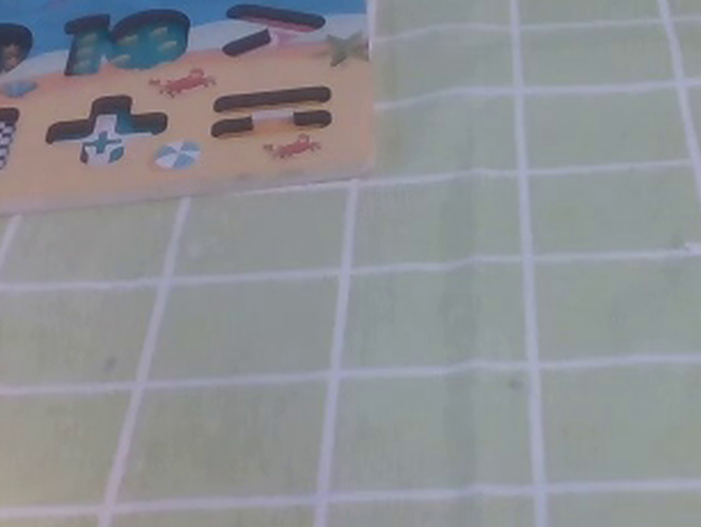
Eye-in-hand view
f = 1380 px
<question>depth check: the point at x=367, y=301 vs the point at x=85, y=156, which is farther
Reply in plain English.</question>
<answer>The point at x=85, y=156 is the more distant one.</answer>
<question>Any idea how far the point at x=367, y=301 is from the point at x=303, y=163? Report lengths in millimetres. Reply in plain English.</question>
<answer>My estimate is 66 mm.</answer>
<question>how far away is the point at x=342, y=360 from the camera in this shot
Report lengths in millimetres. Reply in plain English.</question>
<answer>349 mm, roughly.</answer>
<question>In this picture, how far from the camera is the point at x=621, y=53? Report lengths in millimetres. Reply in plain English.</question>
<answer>The point at x=621, y=53 sits about 442 mm away.</answer>
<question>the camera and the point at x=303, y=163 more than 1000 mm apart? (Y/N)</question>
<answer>N.</answer>
